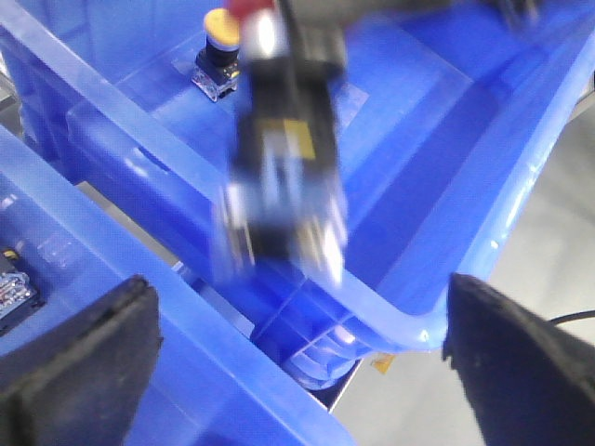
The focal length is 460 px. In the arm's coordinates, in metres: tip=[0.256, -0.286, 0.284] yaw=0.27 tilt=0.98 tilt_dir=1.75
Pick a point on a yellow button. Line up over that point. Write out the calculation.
Yellow button: at (221, 28)
Spot straight below the gripper: (261, 406)
Error right in the image ≈ -0.048 m
Error up in the image ≈ 0.316 m
Image right, in the arm's axes = (cos(yaw), sin(yaw)) = (cos(0.27), sin(0.27)) = (0.964, 0.267)
Image up, in the arm's axes = (-sin(yaw), cos(yaw)) = (-0.267, 0.964)
Move = error right · image right + error up · image up = -0.048 · (0.964, 0.267) + 0.316 · (-0.267, 0.964) = (-0.131, 0.292) m
Goal = tip + move = (0.256, -0.286) + (-0.131, 0.292) = (0.125, 0.006) m
Length of the move = √((-0.131)² + 0.292²) = 0.320 m
Lined up before moving (within 0.02 m)? 0.320 ≥ 0.02, so no
